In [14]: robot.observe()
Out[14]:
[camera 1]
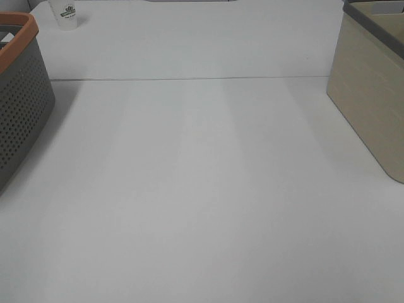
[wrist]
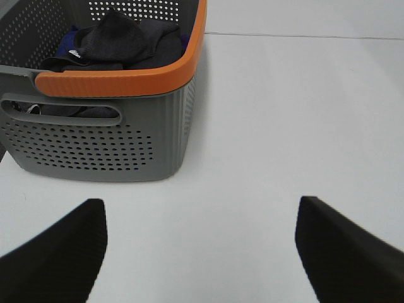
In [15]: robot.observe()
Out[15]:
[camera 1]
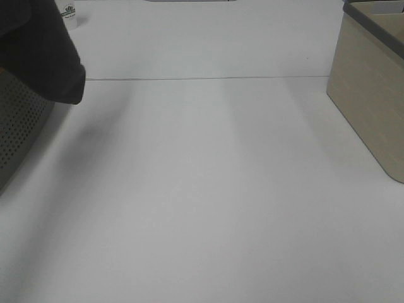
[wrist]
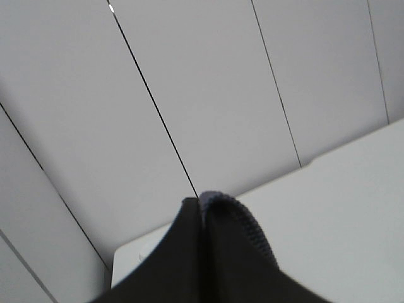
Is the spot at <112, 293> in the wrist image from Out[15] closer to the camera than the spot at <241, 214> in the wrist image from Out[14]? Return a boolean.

True

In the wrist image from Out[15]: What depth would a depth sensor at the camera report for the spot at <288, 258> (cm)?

78.4 centimeters

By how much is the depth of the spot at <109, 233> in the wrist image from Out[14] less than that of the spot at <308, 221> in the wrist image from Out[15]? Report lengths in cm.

48.9 centimeters

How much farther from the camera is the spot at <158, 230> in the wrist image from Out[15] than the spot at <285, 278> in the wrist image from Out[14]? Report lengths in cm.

75.8 centimeters

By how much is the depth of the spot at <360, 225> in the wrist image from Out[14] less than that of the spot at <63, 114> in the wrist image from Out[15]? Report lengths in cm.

52.8 centimeters

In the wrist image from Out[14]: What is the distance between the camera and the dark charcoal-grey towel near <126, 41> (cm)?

44.4 centimeters

